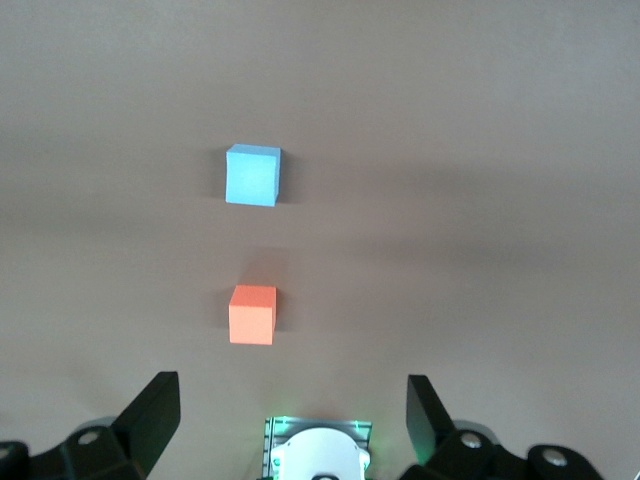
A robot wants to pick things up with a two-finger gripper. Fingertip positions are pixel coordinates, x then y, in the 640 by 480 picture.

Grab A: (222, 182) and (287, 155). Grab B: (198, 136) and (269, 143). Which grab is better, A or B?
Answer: A

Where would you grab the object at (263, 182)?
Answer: [[223, 170], [285, 176]]

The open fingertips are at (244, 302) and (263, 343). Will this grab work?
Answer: No

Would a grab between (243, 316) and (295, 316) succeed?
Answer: No

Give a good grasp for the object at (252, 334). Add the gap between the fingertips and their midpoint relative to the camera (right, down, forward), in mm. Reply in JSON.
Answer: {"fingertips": [[227, 312], [280, 314]], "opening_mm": 78, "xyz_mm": [-101, 106, 571]}

